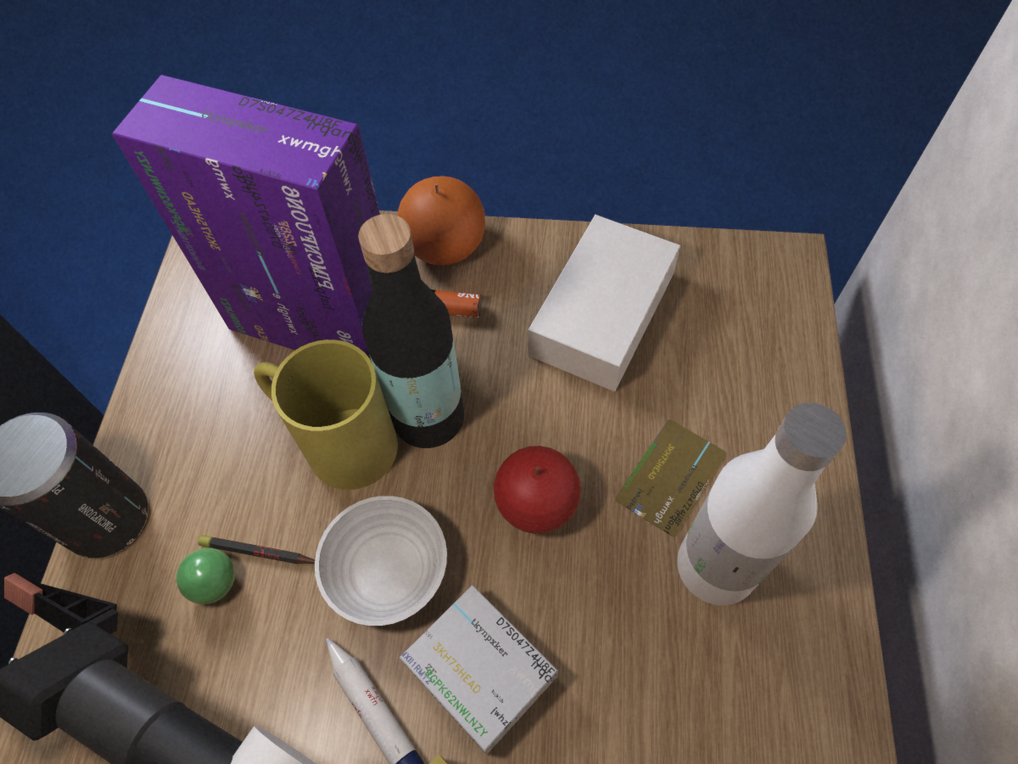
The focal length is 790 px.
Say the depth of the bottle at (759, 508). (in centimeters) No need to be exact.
44
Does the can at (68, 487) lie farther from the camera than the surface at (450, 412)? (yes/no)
No
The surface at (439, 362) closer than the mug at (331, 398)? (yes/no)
Yes
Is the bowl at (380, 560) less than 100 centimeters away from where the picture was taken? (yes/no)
Yes
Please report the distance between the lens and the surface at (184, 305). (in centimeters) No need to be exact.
72
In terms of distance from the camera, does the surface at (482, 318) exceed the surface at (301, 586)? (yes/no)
Yes
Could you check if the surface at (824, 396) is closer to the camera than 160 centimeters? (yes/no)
Yes
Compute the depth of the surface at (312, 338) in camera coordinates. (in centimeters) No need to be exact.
66
